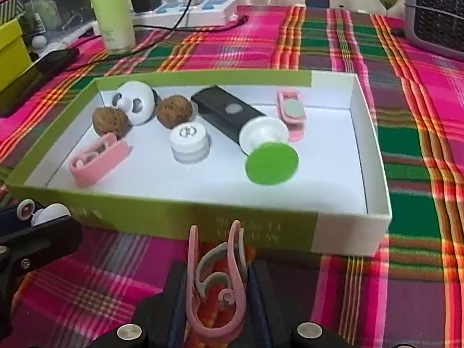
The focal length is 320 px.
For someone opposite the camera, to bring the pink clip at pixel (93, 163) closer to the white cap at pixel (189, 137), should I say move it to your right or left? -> Left
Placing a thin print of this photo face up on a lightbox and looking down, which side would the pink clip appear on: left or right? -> Left
